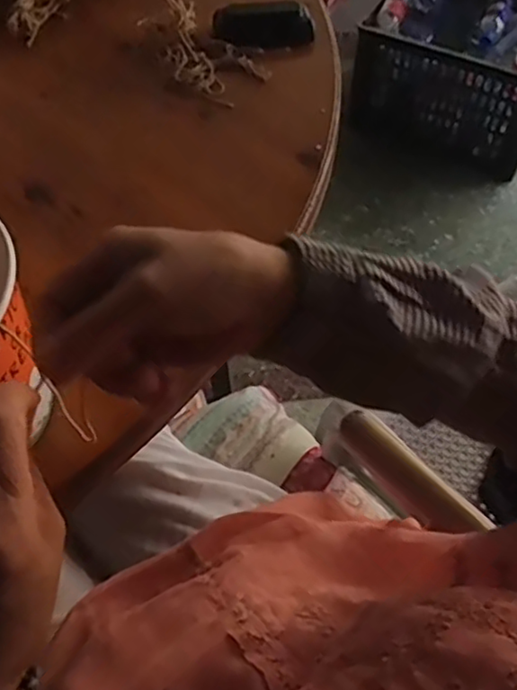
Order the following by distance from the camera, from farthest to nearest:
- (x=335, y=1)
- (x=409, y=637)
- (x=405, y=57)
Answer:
(x=335, y=1) → (x=405, y=57) → (x=409, y=637)

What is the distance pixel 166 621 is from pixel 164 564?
7.3 centimetres

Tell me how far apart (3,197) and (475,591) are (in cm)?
49.4

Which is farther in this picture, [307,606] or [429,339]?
[307,606]

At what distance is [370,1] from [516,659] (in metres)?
1.80

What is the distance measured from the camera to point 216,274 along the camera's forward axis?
0.878ft

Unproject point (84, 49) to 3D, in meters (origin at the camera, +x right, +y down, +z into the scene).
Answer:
(-0.184, -0.314, 0.686)

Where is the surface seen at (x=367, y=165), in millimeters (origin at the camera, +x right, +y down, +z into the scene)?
(282, -462, 1649)

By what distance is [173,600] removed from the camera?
47.2 centimetres

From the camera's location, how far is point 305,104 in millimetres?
635

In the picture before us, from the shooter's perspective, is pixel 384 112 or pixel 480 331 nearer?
pixel 480 331

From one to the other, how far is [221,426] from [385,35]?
119.5 cm

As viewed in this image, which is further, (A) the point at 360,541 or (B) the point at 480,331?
(A) the point at 360,541

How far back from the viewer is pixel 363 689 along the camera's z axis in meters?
0.27

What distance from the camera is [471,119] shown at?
161.4 centimetres

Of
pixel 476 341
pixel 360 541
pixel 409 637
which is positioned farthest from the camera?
pixel 360 541

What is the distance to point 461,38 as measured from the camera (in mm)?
1632

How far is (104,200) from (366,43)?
125.8 centimetres

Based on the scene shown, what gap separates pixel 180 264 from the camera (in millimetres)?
262

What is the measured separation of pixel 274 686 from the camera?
0.32m

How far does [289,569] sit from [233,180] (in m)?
0.33

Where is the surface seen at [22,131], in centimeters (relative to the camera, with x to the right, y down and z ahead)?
(-22.6, -20.2, 61.3)

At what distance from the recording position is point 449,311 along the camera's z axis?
0.31 m
